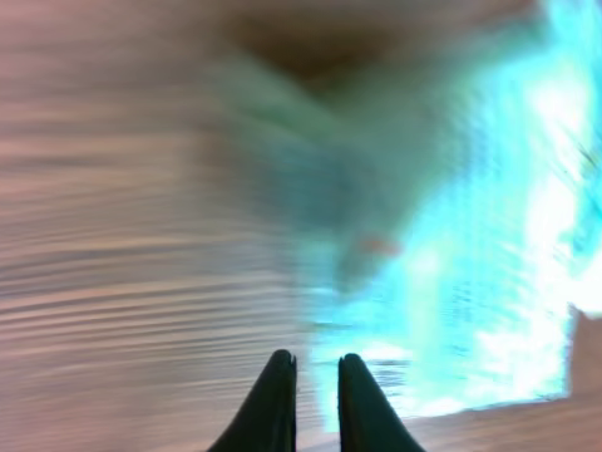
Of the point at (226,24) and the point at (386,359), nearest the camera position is the point at (226,24).
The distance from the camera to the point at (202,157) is 11.1 cm.
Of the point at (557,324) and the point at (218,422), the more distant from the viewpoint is the point at (218,422).
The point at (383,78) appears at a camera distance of 10.0 cm.
